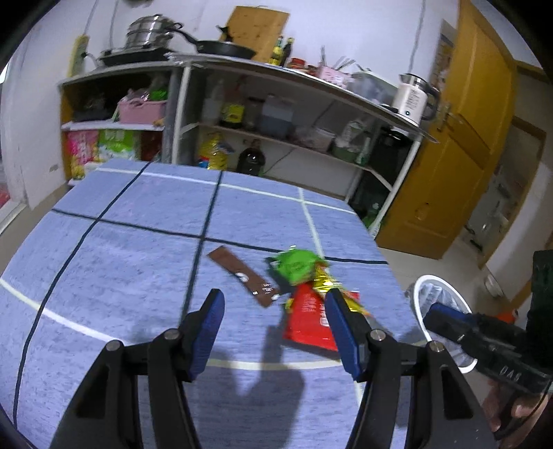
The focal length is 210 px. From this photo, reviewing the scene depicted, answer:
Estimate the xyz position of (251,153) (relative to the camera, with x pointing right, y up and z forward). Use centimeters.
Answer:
(-11.6, 44.5, 107.8)

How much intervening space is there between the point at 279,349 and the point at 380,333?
0.419ft

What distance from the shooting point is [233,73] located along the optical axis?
2.616 feet

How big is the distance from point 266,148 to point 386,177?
702 millimetres

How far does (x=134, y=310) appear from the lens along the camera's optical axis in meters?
0.160

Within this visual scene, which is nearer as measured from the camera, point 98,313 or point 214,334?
point 214,334

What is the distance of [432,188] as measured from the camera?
0.948 metres

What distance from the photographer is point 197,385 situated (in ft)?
0.428

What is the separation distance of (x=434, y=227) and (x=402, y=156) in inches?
20.81

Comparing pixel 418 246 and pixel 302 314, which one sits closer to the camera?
pixel 302 314

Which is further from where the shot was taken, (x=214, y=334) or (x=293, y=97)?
(x=293, y=97)

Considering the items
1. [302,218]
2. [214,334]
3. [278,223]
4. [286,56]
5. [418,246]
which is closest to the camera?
[214,334]

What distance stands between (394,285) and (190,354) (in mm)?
322

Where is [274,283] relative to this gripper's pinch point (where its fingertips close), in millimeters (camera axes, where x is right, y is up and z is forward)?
(1, -19, 109)

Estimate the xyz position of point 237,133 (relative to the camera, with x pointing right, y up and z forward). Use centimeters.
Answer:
(-19.5, 55.9, 104.1)

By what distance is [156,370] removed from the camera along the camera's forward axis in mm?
52

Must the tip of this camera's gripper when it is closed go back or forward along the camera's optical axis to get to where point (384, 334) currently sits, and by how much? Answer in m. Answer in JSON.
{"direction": "back", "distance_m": 0.057}

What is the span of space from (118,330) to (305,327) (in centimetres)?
16.7

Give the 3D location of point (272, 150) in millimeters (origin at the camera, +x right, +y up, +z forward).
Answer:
(-7, 509, 1187)

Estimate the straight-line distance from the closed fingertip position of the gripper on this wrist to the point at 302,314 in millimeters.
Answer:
67

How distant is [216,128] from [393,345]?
47.18 inches

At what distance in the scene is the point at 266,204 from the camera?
37.0 centimetres

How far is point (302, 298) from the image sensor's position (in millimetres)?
198

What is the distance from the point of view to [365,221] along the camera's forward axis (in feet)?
3.725

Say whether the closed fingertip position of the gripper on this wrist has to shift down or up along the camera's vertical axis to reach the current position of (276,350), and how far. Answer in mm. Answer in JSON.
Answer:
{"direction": "down", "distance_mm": 69}

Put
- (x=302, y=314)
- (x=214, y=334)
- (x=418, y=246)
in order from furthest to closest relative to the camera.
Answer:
(x=418, y=246) → (x=302, y=314) → (x=214, y=334)

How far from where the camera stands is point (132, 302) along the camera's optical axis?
0.539 feet
